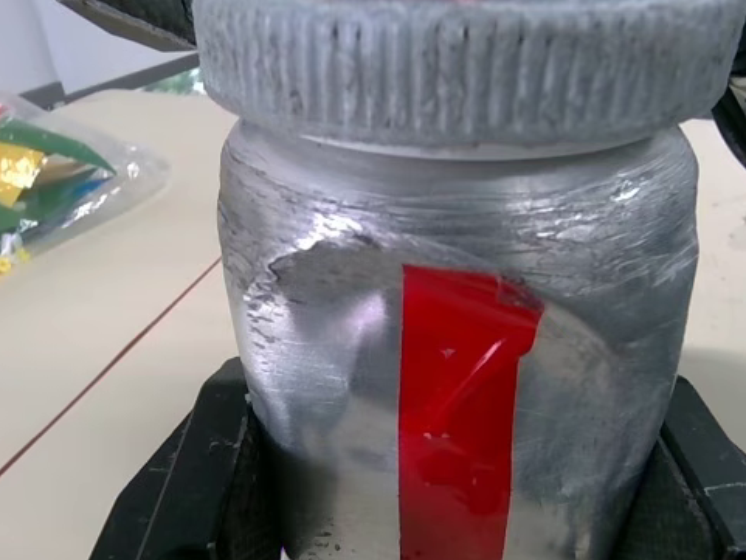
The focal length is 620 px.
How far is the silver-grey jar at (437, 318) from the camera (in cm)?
6.3
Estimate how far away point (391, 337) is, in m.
0.057
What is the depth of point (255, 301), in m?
0.062
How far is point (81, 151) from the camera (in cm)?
40.4
